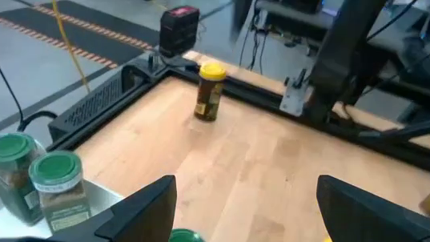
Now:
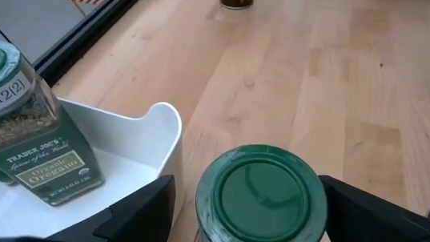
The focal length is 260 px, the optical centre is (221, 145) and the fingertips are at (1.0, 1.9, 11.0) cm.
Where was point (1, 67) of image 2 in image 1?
[72, 169]
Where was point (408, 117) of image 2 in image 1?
[293, 218]
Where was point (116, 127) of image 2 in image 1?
[111, 200]
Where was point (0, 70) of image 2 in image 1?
[72, 170]
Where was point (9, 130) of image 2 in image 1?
[61, 198]
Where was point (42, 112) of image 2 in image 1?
[80, 191]
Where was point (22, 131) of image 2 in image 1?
[67, 199]
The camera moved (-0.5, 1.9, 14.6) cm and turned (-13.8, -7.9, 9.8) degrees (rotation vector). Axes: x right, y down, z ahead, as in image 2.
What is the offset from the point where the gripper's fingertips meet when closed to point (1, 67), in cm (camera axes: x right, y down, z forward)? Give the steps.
In image 1: (72, 169)
Lens distortion: small
With the camera's turn undone = (72, 169) rotated by (13.8, 7.9, -9.8) degrees = (117, 127)
Disparity in x = 117 − 1 = 116 px
Pixels from centre = 117 − 221 = -104 px
Depth = (focal length × move right − pixels from centre × move ahead) / disparity = (260 × (-0.5) − (-104) × 14.6) / 116 = (-130 − (-1518.4)) / 116 = 1388.4 / 116 = 12.0 cm
Right of the camera = (x − centre x) × depth / focal length = (1 − 221) × 12.0 / 260 = -10.2 cm
Down from the camera = (y − centre y) × depth / focal length = (67 − 145) × 12.0 / 260 = -3.6 cm
Offset = (right, down, depth) − fingertips = (-10.2, -3.6, 12.0) − (1.0, 1.9, 11.0) = (-11.2, -5.5, 1.0) cm
If I closed now, would that point be between the fingertips? no
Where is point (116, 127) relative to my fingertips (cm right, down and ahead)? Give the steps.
In image 1: (111, 200)
Lens distortion: small
With the camera's turn undone = (111, 200) rotated by (13.8, 7.9, -9.8) degrees = (158, 149)
Disparity in x = 158 − 116 = 42 px
Pixels from centre = 158 − 221 = -63 px
Depth = (focal length × move right − pixels from centre × move ahead) / disparity = (260 × (-0.5) − (-63) × 14.6) / 42 = (-130 − (-919.8)) / 42 = 789.8 / 42 = 18.8 cm
Right of the camera = (x − centre x) × depth / focal length = (116 − 221) × 18.8 / 260 = -7.6 cm
Down from the camera = (y − centre y) × depth / focal length = (127 − 145) × 18.8 / 260 = -1.3 cm
Offset = (right, down, depth) − fingertips = (-7.6, -1.3, 18.8) − (1.0, 1.9, 11.0) = (-8.6, -3.2, 7.8) cm
If I closed now, would that point be between the fingertips? no
